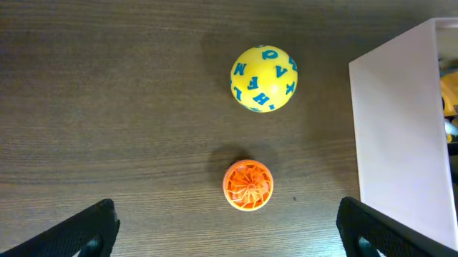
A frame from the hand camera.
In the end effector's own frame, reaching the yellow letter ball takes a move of 0.03m to the right, 0.03m up and 0.14m forward.
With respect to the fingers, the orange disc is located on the right.
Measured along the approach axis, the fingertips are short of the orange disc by 0.12m.
